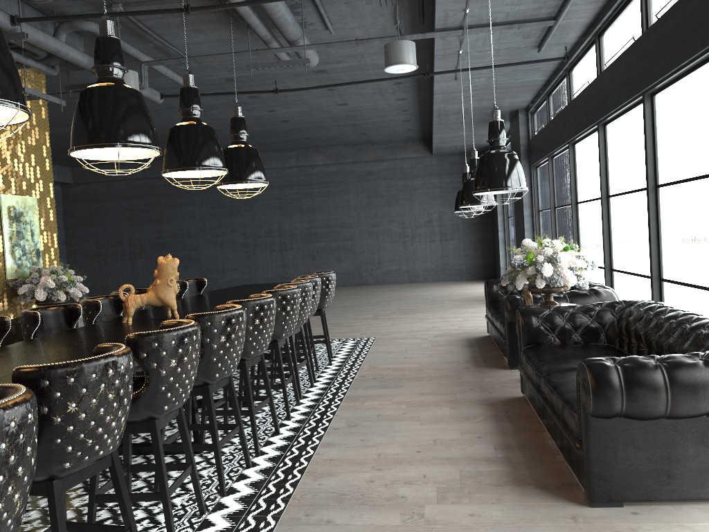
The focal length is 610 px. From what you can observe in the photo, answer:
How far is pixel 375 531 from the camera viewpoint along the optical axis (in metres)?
3.09

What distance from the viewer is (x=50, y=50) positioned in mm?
6183

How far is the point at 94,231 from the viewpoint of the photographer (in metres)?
20.1

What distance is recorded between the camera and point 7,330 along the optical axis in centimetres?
423

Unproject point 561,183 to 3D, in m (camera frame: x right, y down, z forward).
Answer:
(3.32, -1.22, 9.88)

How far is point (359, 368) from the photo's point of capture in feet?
22.9

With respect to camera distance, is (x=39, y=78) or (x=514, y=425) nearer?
(x=514, y=425)

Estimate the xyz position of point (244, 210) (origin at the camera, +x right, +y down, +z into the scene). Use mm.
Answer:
(-3494, -1567, 19423)

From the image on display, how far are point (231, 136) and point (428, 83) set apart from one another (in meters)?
5.71

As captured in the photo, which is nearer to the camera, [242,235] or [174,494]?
[174,494]

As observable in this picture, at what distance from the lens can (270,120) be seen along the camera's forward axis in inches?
561

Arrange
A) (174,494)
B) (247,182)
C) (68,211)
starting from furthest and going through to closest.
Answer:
(68,211) > (247,182) > (174,494)

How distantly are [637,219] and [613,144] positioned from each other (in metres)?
1.11

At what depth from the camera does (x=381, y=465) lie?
13.1ft

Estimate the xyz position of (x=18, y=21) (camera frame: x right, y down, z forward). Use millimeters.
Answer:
(-3021, -2144, 5517)

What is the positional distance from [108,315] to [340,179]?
547 inches

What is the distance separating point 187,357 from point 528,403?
10.6ft

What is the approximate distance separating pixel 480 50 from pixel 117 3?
4.47 meters

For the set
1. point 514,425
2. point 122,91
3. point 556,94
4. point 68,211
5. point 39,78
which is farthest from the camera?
point 68,211

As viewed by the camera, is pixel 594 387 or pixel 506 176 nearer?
pixel 594 387

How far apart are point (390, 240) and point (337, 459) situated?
49.0 feet

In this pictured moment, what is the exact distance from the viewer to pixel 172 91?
11.1 meters

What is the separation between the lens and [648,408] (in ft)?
9.83
